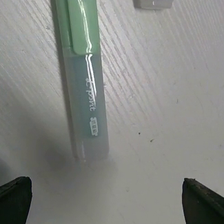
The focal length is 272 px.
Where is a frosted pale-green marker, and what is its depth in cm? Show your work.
Location: (82, 75)
Endpoints: (64, 73), (102, 69)
Size in pixels = sqrt((102 - 64)**2 + (73 - 69)**2) = 38 px
Physical size ~ 2.4 cm
Distance = focal length * physical size / size in pixels = 272 * 2.4 / 38 = 17.2 cm
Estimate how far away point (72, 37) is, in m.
0.154
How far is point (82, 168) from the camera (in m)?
0.205
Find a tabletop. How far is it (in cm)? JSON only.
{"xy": [175, 67], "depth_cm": 20.3}
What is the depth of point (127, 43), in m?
0.183
